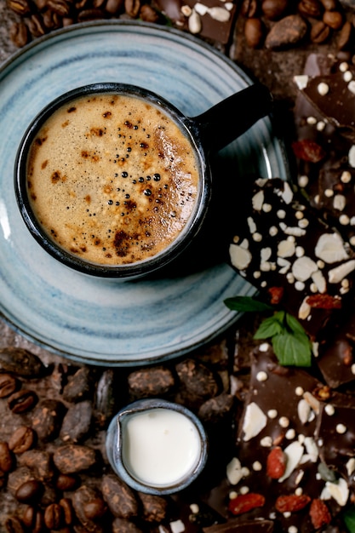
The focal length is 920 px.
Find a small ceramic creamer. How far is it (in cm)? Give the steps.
Position in the image: (157, 446)
Edges: (108, 431), (205, 461)
Size in pixels = √((205 − 108)² + (461 − 431)²) = 102 px
Actual size ≈ 4.5 cm
Depth = focal length × actual size / size in pixels = 920 × 4.5 / 102 = 40.6 cm
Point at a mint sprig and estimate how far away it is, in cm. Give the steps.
Position in the image: (278, 332)
Edges: (236, 296), (311, 361)
Size in pixels = √((311 − 236)² + (361 − 296)²) = 99 px
Actual size ≈ 4.4 cm
Depth = focal length × actual size / size in pixels = 920 × 4.4 / 99 = 40.9 cm
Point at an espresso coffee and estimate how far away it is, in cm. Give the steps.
Position in the image: (112, 178)
Edges: (42, 125), (180, 231)
Size in pixels = √((180 − 42)² + (231 − 125)²) = 174 px
Actual size ≈ 6.9 cm
Depth = focal length × actual size / size in pixels = 920 × 6.9 / 174 = 36.5 cm
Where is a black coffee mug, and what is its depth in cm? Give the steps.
Position in the image: (198, 139)
Edges: (32, 233), (270, 95)
Size in pixels = √((270 − 32)² + (233 − 95)²) = 275 px
Actual size ≈ 10.6 cm
Depth = focal length × actual size / size in pixels = 920 × 10.6 / 275 = 35.5 cm
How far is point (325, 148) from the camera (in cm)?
41.6
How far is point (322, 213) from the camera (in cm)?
41.3
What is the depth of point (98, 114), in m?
0.364
